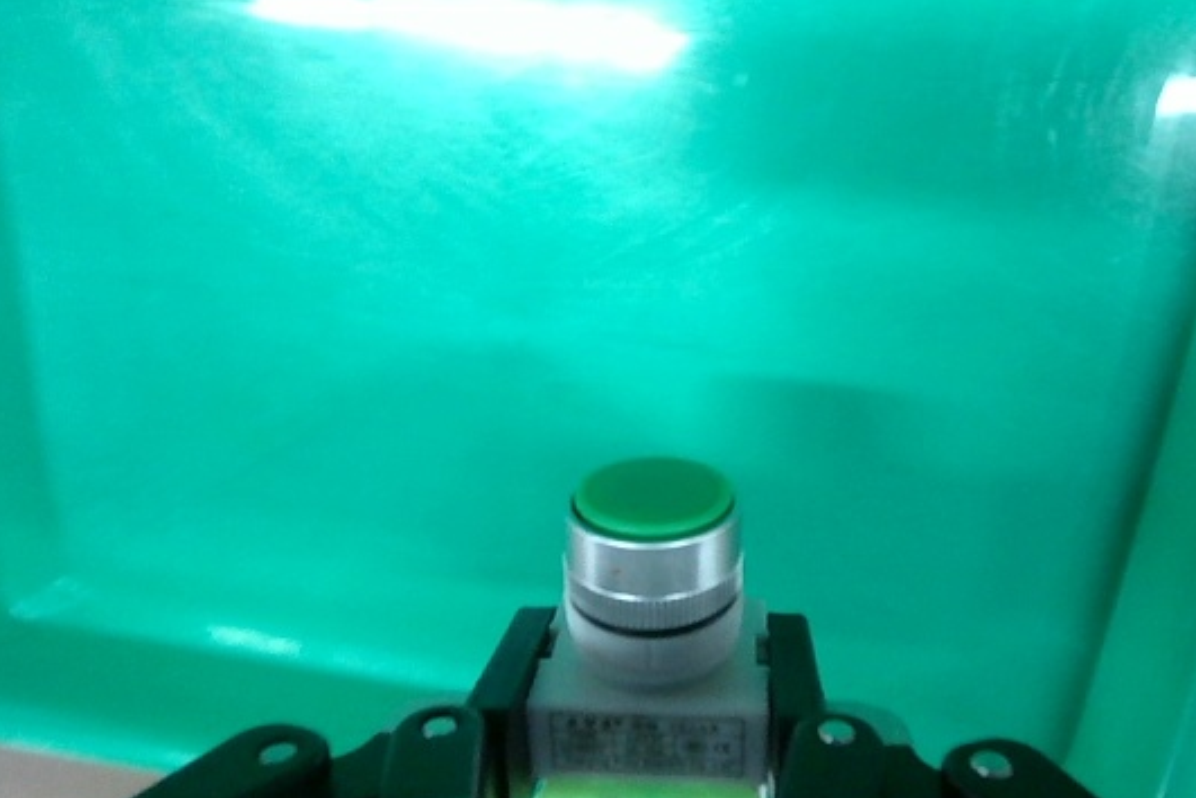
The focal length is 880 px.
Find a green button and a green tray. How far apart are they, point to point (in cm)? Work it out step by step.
Green button: at (645, 497), depth ~ 13.4 cm
Green tray: at (449, 165), depth ~ 18.9 cm
Offset in the image plane ~ 7.9 cm
Depth offset = 18.9 - 13.4 = 5.5 cm
Distance = sqrt(offset in the image plane**2 + depth offset**2) = sqrt(7.9**2 + 5.5**2) = 9.6 cm
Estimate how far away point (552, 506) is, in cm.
21.2
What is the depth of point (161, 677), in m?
0.237
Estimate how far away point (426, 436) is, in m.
0.210
